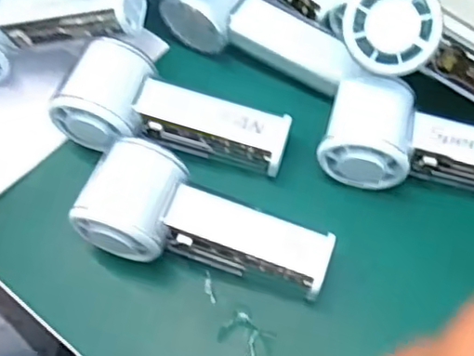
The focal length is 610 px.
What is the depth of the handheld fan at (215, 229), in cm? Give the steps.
Edges: (88, 177), (320, 292)
Real size: about 15.8 cm
Size in pixels = sqrt((320 - 88)^2 + (292 - 177)^2) = 259 px
Depth = focal length * real size / size in pixels = 610 * 15.8 / 259 = 37.2 cm
